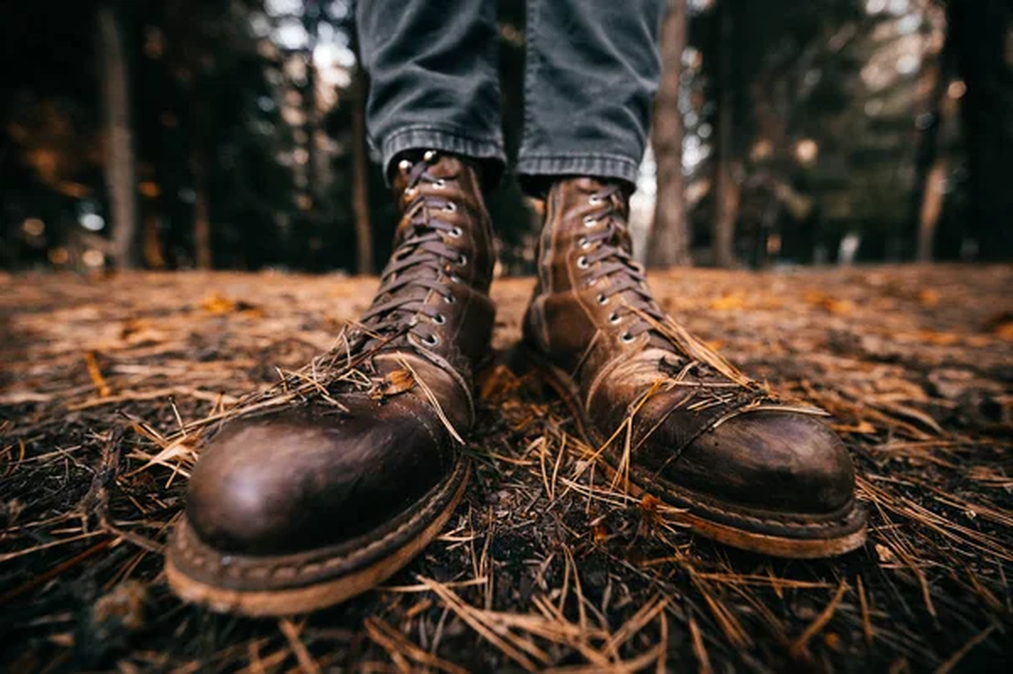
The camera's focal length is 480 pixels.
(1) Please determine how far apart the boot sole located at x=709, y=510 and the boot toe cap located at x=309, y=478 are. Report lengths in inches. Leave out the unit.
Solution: 7.0
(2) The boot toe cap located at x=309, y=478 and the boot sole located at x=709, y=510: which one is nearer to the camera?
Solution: boot toe cap
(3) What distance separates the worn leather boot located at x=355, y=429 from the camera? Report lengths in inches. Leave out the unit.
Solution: 8.4
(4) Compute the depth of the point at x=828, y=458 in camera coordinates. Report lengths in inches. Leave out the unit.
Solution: 8.6
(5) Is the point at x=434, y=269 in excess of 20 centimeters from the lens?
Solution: Yes
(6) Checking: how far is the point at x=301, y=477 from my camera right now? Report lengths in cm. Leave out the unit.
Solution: 19.1
